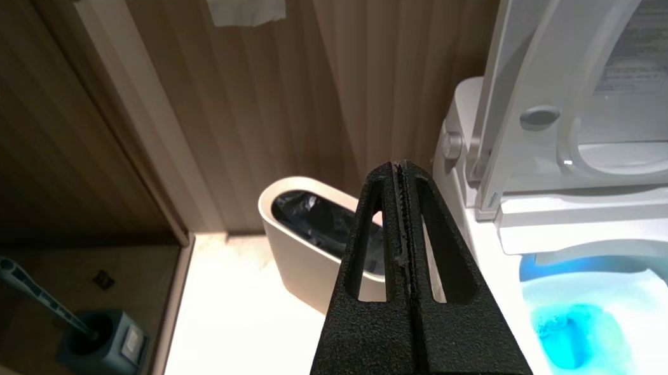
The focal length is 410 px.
**At what distance from the camera does the surface at (556,159) appear, in metres?**
approx. 0.504 m

**Tell me how far it is between the surface at (565,343) and the surface at (311,273). (Unit: metres)**
approx. 0.476 m

**How far are the surface at (358,44) and the surface at (542,257) from each other, in metres?**
approx. 0.436 m

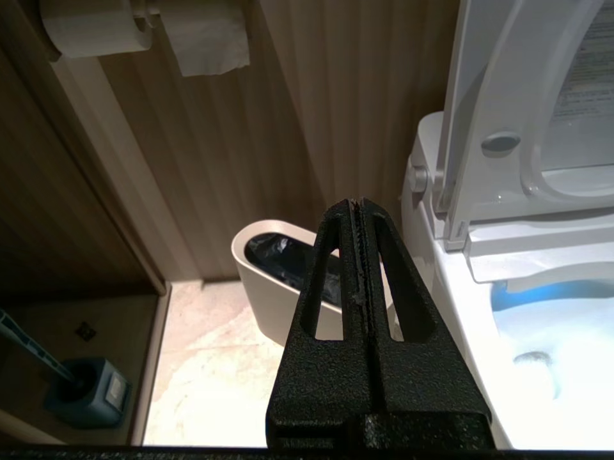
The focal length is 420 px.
**At what distance from the camera does the surface at (251,393) appear, in metres?**
approx. 0.925 m

**Tell me how far it is between the surface at (111,106) and the surface at (158,377). (Unit: metres)**
approx. 0.611 m

**How far are the surface at (69,61) and the surface at (251,393) from each other, in metres?**
approx. 0.724 m

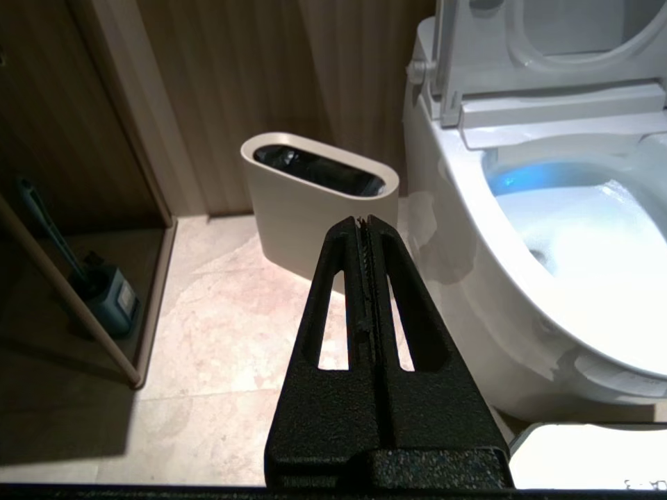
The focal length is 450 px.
**At what distance from the camera does the surface at (194,426) appear, in metres?**
approx. 0.856 m

**Tell me how far it is between the surface at (120,237) and the surface at (194,426). (Unit: metres)**
approx. 0.592 m

**How far are the surface at (242,123) and the surface at (488,363) from each other, in metres?**
approx. 0.713 m

